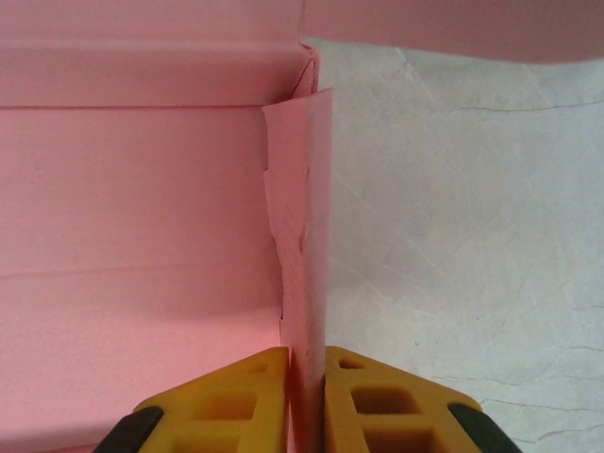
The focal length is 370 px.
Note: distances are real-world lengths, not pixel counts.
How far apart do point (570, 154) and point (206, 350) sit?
12.7 cm

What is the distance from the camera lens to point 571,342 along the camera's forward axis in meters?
0.135

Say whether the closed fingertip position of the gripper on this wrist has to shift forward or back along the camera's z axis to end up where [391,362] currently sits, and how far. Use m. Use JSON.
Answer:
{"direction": "forward", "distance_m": 0.032}

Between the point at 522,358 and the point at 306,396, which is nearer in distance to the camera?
the point at 306,396

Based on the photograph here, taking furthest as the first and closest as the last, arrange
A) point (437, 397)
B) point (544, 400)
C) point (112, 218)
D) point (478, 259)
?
point (544, 400), point (478, 259), point (112, 218), point (437, 397)

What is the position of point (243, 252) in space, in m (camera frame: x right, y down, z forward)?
(-0.015, 0.007, 0.103)

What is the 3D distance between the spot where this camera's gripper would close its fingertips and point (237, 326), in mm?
26

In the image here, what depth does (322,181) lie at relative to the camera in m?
0.066

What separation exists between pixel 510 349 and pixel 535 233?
0.043 metres

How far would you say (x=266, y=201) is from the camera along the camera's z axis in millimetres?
100

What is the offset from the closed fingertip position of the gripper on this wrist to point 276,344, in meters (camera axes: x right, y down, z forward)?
(-0.008, 0.000, 0.018)

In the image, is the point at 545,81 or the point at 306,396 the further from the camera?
the point at 545,81

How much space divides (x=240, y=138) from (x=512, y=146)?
8.1 cm

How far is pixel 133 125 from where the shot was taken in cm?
9.3

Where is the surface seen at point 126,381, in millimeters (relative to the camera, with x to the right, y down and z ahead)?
(-51, 46, 109)

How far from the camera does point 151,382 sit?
110 millimetres

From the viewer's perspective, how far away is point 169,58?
89 millimetres

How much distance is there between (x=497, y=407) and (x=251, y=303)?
0.104m

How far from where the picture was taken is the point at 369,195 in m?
0.108

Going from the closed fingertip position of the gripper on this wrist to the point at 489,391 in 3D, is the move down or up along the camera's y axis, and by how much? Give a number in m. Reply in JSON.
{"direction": "down", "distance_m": 0.025}

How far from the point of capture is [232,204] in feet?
0.328

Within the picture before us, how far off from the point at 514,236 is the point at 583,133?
37 millimetres

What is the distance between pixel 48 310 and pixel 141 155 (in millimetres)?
51

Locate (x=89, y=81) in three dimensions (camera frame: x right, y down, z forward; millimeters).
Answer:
(-50, -35, 88)

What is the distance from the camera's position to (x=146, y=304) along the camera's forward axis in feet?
0.341

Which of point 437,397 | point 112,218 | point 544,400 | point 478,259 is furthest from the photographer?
point 544,400
